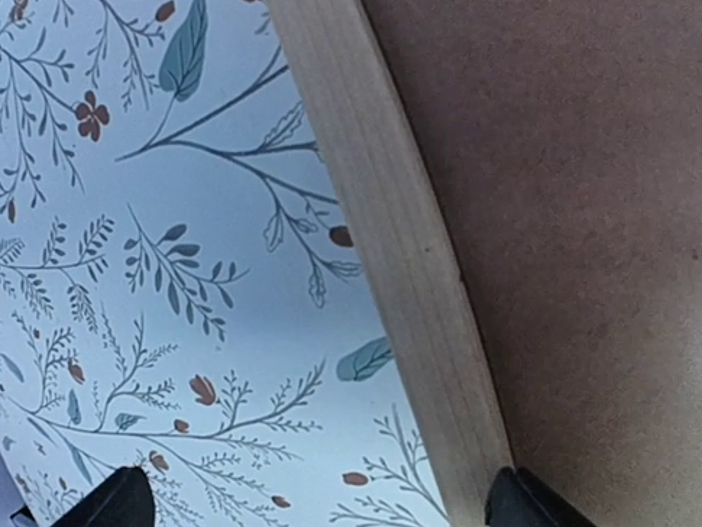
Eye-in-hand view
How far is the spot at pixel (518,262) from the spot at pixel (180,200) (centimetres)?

10.2 cm

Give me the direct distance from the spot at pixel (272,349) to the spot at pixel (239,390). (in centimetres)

2.3 cm

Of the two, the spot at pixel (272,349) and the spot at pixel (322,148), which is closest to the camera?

the spot at pixel (322,148)

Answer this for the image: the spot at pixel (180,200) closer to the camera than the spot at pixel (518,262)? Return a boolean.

false

